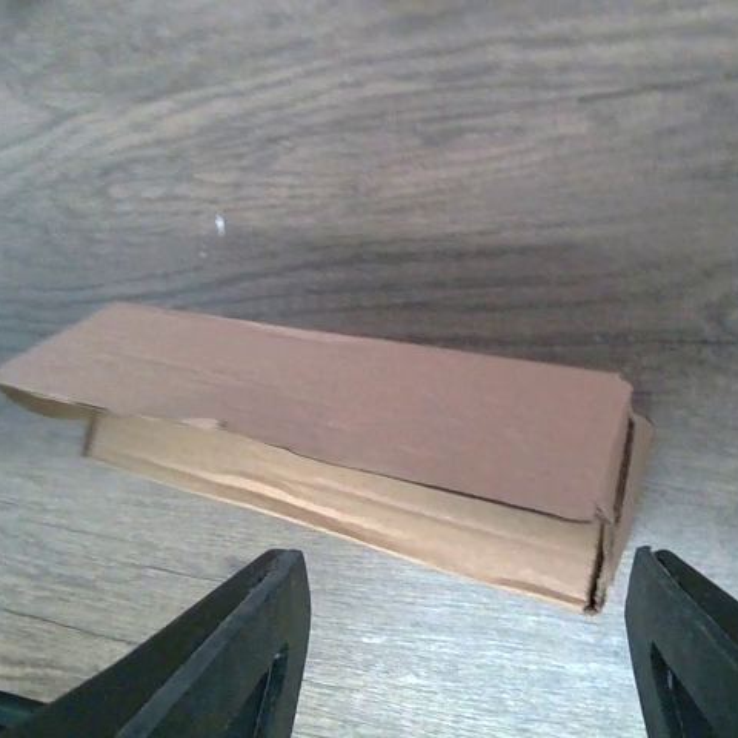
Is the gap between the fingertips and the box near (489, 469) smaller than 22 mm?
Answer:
nope
